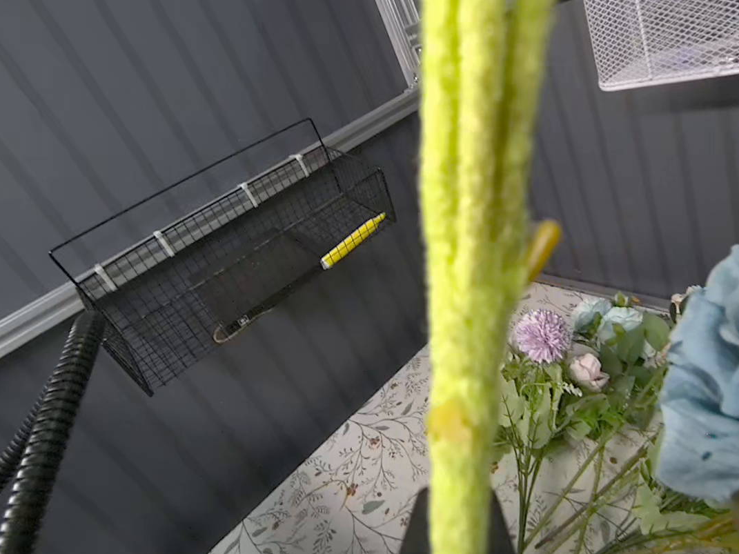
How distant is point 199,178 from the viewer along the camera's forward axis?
69.5 cm

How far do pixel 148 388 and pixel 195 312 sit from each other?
146 mm

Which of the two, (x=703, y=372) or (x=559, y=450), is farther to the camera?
(x=559, y=450)

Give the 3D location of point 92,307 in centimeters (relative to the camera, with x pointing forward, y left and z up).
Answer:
(65.1, 32.9, -3.2)

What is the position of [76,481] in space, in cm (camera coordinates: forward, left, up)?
(70.1, 36.5, -24.4)

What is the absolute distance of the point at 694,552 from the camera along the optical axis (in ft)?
1.292

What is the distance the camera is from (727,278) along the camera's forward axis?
0.134 m

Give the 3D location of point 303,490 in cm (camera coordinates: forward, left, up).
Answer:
(73.3, 8.8, -29.2)

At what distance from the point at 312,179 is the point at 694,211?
1.852ft

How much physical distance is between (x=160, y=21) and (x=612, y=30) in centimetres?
56.0

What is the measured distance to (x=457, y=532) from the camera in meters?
0.061

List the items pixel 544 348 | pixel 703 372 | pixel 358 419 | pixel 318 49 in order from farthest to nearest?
pixel 358 419 > pixel 318 49 > pixel 544 348 > pixel 703 372

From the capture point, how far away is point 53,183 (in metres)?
0.630

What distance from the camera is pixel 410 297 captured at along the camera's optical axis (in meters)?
0.906

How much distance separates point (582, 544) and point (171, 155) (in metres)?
0.662

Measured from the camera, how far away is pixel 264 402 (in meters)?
0.801

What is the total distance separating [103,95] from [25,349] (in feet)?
0.986

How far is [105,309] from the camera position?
2.197 ft

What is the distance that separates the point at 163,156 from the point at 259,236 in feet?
0.507

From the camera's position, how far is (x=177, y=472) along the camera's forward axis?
0.757m

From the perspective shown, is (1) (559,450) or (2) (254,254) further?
(2) (254,254)

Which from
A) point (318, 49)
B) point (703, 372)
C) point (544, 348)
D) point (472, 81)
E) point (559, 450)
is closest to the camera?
point (472, 81)

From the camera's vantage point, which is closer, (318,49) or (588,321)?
(588,321)
